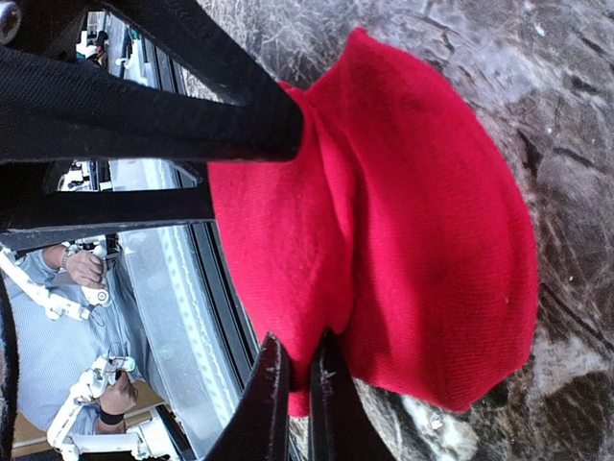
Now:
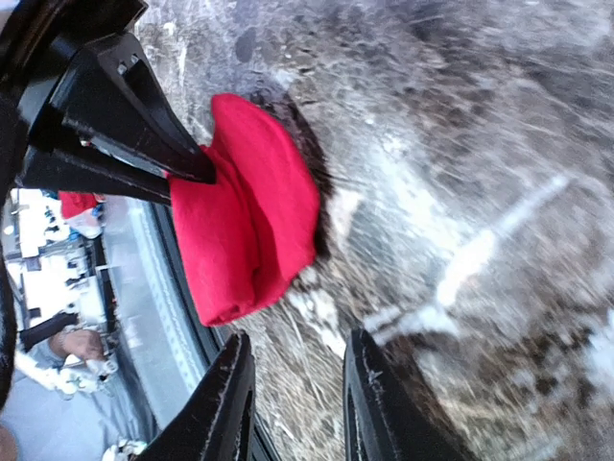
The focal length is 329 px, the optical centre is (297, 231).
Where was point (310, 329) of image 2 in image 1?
[421, 442]
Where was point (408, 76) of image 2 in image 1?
out of view
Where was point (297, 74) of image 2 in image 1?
[557, 80]
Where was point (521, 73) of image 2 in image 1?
out of view
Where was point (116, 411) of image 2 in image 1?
[110, 332]
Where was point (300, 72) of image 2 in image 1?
[569, 82]
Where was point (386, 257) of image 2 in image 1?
[587, 443]
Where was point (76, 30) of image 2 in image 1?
out of view
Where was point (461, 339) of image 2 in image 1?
out of view
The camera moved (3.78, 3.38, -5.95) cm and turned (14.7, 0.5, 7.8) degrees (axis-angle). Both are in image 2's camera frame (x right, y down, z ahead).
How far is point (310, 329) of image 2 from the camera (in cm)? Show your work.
Same point in image 1: (421, 442)
Lens distortion: too large to triangulate
Depth by eye ≈ 11.7 cm
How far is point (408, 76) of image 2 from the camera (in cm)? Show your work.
Same point in image 1: out of view, so can't triangulate
Depth by eye ≈ 7.2 cm
